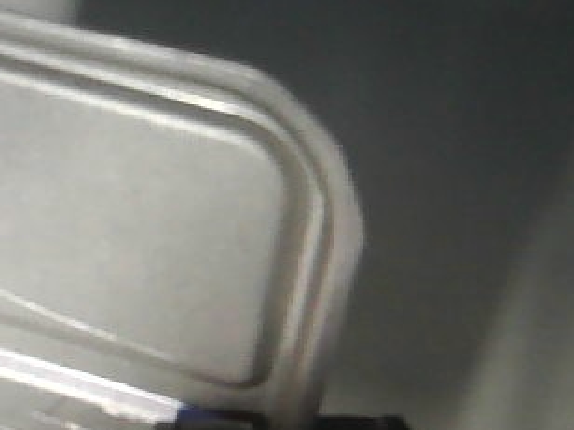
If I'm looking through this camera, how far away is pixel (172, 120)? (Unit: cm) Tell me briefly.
Pixel (172, 120) appears at a camera distance of 11.9 cm.

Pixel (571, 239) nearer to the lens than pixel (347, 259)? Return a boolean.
false

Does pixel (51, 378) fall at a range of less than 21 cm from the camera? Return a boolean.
true

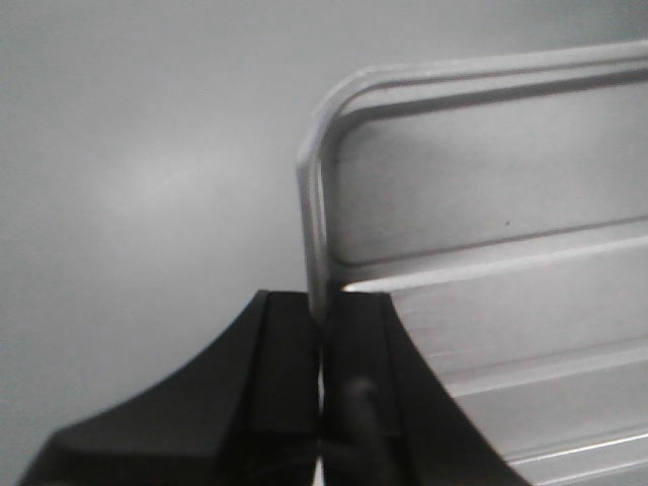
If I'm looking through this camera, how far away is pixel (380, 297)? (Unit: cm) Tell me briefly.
Pixel (380, 297) appears at a camera distance of 11.7 cm.

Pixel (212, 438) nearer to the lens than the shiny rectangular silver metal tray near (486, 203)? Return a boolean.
true

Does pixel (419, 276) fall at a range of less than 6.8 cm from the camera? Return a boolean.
false

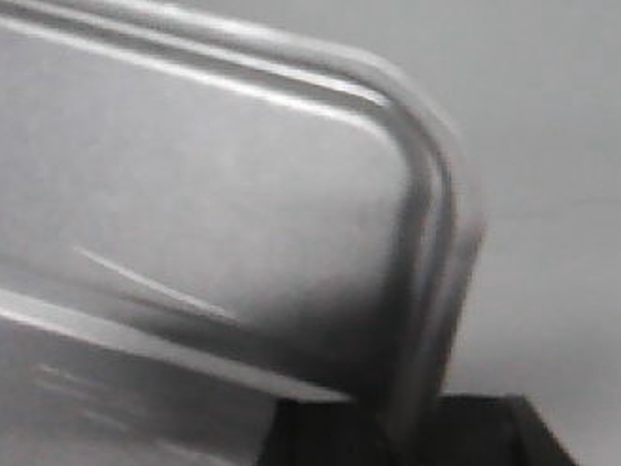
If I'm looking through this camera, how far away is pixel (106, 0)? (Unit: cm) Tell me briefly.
Pixel (106, 0) appears at a camera distance of 11.9 cm.

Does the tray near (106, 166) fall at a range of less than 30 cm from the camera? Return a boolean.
true

